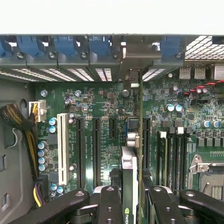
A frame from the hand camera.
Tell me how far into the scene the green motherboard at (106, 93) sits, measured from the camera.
It's 22.9cm away.

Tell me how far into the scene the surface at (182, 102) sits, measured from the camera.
It's 22.8cm away.

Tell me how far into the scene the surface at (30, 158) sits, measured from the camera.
It's 22.6cm away.

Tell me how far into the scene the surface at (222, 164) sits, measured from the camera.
It's 22.5cm away.

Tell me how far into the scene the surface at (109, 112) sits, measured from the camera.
It's 23.1cm away.

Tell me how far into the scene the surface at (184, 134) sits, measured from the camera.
It's 22.2cm away.

